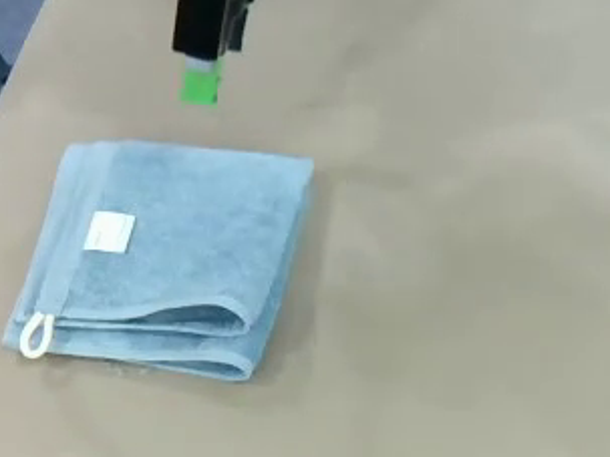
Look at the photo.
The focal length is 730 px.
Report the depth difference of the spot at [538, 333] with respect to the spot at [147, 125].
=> -11.5 cm.
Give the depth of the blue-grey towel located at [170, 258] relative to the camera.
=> 50.5 cm.
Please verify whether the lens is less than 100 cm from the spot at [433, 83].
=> Yes.
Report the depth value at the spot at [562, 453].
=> 42.4 cm.
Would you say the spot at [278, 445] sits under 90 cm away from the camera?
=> Yes.
